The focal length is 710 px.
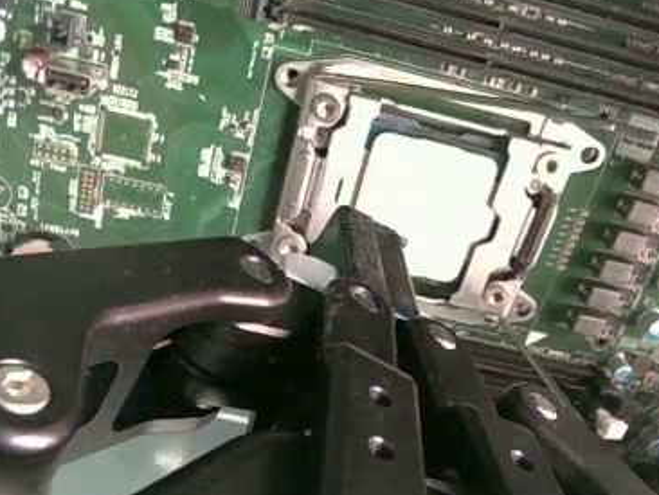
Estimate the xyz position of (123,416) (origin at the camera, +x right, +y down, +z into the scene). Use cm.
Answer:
(-3.0, 2.4, 10.0)

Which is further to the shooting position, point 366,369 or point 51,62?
point 51,62

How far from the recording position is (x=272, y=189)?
23.0 cm

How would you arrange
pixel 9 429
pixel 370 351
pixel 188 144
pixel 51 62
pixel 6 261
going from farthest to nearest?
pixel 188 144 → pixel 51 62 → pixel 370 351 → pixel 6 261 → pixel 9 429

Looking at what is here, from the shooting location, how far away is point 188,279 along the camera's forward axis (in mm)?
101

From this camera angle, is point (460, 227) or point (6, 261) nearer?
point (6, 261)

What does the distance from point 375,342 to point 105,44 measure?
146 mm

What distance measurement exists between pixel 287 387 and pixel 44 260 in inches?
1.72

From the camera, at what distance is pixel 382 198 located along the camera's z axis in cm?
22.2

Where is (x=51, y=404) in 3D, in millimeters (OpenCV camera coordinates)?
(-27, 15, 69)

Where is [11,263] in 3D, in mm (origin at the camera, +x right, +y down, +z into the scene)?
(-38, 2, 85)

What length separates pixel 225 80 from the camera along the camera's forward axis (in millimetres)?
216

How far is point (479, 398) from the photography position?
10.9 centimetres

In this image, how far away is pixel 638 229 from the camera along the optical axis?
0.23m

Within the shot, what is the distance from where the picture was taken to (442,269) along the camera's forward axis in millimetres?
233

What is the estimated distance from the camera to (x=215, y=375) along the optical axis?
11.0 cm

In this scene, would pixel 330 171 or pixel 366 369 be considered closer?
pixel 366 369

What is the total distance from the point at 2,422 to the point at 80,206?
0.18m

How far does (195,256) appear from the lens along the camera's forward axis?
107 millimetres

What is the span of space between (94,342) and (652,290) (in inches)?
8.40

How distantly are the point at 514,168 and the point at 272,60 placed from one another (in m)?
0.08

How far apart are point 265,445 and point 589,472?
2.02 inches

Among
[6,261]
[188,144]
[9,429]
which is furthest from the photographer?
[188,144]
